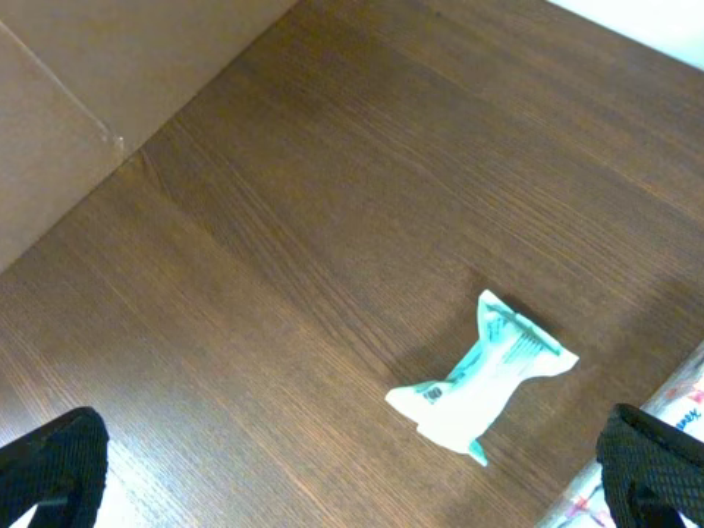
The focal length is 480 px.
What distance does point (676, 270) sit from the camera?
1.245 ft

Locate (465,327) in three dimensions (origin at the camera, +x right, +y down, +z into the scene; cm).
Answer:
(9.4, 5.3, 39.1)

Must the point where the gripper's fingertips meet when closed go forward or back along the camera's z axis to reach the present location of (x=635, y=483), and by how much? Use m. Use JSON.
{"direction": "back", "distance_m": 0.022}

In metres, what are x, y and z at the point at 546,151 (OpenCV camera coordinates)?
(0.183, -0.105, 0.439)

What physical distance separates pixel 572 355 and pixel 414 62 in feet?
1.11

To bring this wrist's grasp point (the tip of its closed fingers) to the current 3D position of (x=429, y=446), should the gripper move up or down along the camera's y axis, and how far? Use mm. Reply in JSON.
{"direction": "down", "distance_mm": 106}

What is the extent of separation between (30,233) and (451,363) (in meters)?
0.42

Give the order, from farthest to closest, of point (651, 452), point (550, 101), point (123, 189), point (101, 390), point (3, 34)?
point (123, 189), point (550, 101), point (101, 390), point (3, 34), point (651, 452)

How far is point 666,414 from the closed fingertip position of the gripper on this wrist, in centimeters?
29.4

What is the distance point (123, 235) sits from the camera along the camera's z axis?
0.48 meters

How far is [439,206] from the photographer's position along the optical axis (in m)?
0.44

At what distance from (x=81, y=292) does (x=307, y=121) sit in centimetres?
27.7

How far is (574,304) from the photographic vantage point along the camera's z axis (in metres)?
0.38

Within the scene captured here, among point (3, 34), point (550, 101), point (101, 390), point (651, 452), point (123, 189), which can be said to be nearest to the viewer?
point (651, 452)

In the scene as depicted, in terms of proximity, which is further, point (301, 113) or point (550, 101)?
point (301, 113)

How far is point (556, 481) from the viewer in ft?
1.11

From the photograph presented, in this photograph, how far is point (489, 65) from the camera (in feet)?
1.60

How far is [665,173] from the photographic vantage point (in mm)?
413

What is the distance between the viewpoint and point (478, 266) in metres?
0.41

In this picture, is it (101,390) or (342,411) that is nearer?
(342,411)

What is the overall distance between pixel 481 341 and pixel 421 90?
10.76 inches

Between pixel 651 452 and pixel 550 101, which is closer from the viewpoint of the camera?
pixel 651 452

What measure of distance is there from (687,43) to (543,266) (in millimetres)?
267

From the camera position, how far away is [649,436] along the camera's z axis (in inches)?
2.97

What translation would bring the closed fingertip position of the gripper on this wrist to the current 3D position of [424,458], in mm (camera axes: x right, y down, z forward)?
(53, 114, 264)

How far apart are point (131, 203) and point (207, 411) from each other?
0.23m

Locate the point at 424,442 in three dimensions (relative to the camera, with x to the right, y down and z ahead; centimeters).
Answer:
(5.6, 13.7, 36.3)
